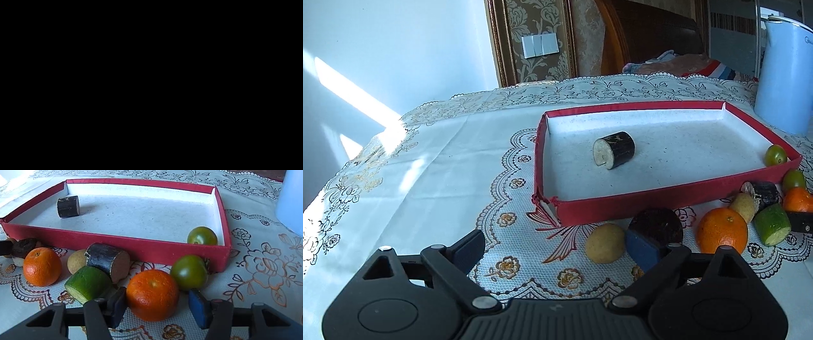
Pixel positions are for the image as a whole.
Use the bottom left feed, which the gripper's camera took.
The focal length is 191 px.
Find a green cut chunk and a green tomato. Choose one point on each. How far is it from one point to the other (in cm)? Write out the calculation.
Green cut chunk: pixel (88, 283), depth ≈ 14.7 cm
Green tomato: pixel (201, 235), depth ≈ 20.0 cm
Gap in the image plane ≈ 11.2 cm
Depth gap = 20.0 − 14.7 = 5.3 cm
Straight-line distance = √(gap in the image plane² + depth gap²) = √(11.2² + 5.3²) = 12.4 cm
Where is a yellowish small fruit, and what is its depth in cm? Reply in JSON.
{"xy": [76, 261], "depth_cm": 17.6}
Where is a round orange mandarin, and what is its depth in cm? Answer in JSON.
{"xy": [42, 266], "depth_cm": 15.9}
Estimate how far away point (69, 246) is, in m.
0.213
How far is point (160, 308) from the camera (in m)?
0.135
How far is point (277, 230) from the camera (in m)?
0.271
